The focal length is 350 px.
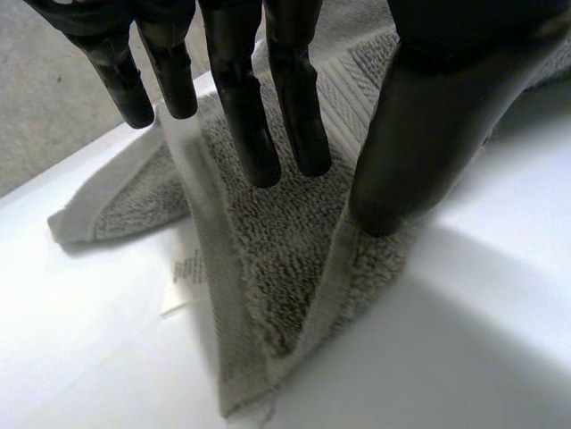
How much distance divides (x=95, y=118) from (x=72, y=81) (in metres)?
0.062

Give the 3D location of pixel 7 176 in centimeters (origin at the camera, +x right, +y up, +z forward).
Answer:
(-43.9, 6.4, 54.7)

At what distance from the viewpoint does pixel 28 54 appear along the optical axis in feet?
1.675

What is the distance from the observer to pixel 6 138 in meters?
0.532

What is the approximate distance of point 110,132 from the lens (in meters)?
0.577

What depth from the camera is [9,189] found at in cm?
55.2

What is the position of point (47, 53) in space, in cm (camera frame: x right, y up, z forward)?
(-35.8, 24.6, 52.0)

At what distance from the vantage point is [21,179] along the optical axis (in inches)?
21.91

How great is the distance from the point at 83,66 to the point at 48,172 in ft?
0.572

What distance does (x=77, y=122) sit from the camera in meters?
0.568

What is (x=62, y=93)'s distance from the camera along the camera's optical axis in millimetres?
545

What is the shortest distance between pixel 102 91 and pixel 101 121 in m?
0.049

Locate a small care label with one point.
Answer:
[187, 271]

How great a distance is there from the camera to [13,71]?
20.04 inches
